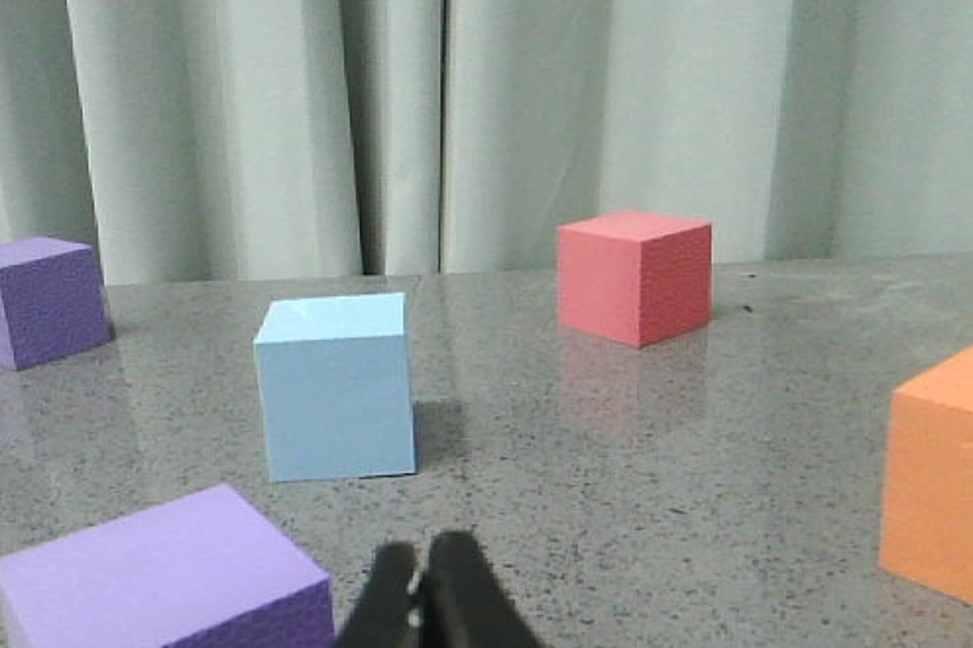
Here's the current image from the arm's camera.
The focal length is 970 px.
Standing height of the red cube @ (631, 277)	2.3 inches.
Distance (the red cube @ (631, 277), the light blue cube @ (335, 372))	8.0 inches.
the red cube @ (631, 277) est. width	3.3 inches.
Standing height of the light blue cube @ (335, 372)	2.4 inches.
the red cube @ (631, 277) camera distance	20.3 inches.
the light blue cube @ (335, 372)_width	2.4 inches.
